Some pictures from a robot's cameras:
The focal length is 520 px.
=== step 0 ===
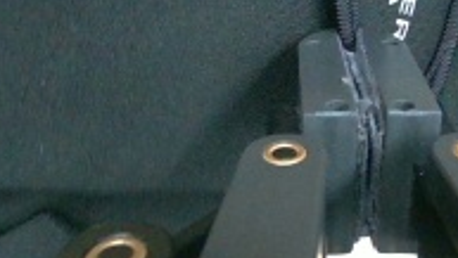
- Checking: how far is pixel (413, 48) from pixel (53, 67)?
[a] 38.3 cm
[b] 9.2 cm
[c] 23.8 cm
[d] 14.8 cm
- [b] 9.2 cm
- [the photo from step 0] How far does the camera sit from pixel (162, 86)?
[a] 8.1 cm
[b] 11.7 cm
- [b] 11.7 cm
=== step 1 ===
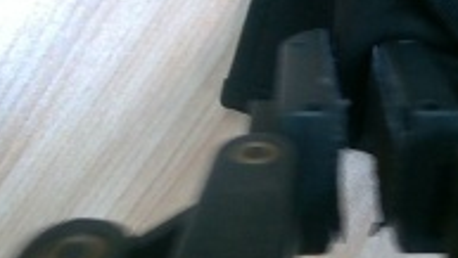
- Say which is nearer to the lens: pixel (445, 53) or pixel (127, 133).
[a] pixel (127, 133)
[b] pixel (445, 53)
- [b] pixel (445, 53)
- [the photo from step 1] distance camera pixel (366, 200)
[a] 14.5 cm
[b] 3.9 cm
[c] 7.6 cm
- [a] 14.5 cm
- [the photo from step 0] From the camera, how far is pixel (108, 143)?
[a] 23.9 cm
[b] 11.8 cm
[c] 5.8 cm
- [b] 11.8 cm
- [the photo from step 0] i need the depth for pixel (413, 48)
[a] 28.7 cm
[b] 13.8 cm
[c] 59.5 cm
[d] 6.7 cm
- [b] 13.8 cm
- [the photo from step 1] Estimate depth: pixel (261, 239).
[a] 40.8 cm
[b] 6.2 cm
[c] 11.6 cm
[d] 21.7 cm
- [b] 6.2 cm
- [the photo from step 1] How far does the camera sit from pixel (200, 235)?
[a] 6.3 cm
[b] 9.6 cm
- [a] 6.3 cm
